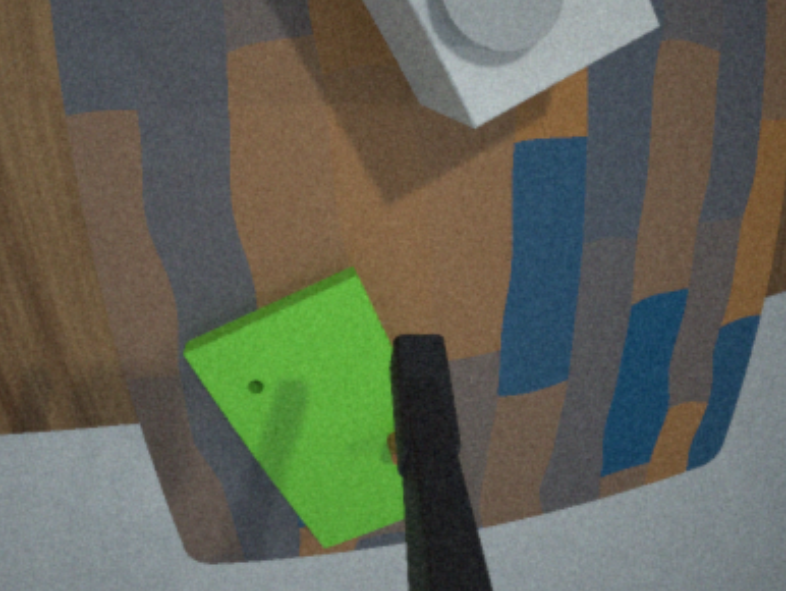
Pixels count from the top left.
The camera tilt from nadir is 27 degrees.
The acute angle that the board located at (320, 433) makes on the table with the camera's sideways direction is 68 degrees.
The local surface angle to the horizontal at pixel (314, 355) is 0 degrees.
